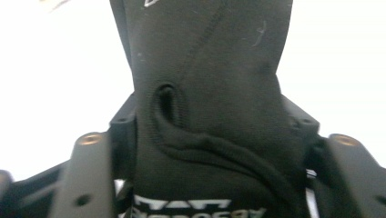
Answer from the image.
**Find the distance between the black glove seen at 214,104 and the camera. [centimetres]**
7.0 cm

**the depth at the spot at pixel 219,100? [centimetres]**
7.0 cm

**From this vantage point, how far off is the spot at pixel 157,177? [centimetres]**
6.3 cm

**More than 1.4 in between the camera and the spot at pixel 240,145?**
yes

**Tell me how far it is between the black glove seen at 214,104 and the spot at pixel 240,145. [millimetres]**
16 mm

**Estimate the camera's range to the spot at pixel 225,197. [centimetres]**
6.1 cm

